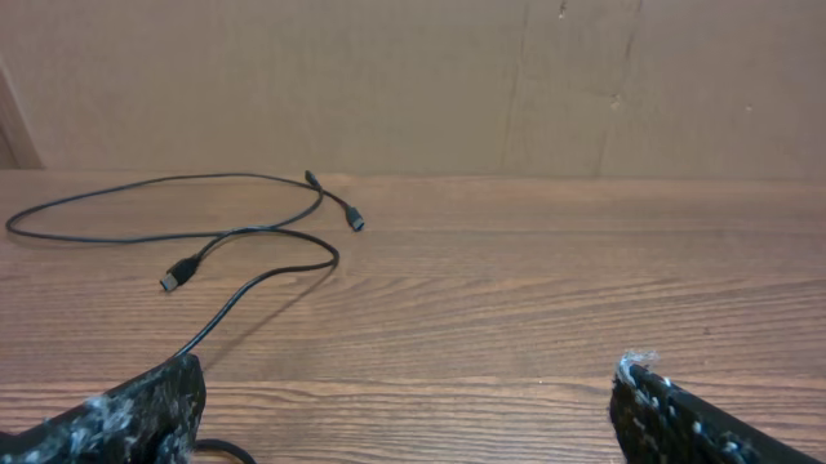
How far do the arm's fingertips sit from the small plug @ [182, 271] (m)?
about 0.371m
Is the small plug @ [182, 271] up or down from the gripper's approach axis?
down
